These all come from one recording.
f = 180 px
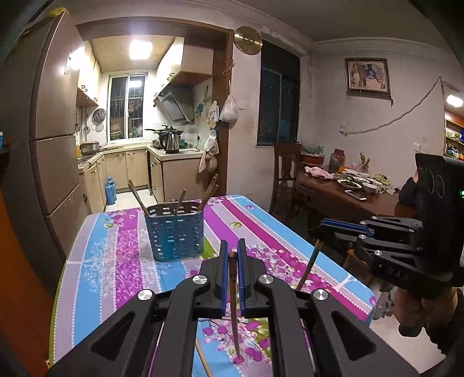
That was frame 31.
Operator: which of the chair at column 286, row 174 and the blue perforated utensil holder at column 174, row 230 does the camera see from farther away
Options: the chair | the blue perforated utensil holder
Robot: the chair
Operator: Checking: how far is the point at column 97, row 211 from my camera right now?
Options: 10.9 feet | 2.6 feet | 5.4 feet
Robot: 5.4 feet
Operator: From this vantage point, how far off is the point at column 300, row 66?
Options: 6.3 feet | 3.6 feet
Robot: 6.3 feet
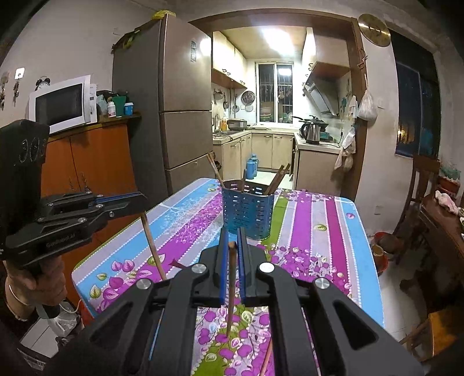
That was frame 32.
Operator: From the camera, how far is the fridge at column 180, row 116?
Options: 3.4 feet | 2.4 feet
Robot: 3.4 feet
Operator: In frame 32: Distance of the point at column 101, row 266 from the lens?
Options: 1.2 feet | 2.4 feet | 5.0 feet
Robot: 1.2 feet
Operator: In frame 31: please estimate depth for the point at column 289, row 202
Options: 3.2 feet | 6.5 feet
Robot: 6.5 feet
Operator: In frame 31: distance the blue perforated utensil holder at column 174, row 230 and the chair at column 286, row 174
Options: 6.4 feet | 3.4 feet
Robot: 6.4 feet
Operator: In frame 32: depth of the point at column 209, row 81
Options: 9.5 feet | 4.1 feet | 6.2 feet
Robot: 4.1 feet
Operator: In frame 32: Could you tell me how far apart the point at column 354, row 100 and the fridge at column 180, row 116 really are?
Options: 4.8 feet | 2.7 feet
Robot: 4.8 feet
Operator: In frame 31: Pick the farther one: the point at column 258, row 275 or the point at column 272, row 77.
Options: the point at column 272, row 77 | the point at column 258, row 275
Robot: the point at column 272, row 77
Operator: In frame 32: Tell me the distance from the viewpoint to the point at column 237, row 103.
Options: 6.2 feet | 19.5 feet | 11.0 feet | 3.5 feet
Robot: 11.0 feet
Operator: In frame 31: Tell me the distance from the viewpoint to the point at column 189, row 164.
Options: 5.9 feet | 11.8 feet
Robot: 5.9 feet
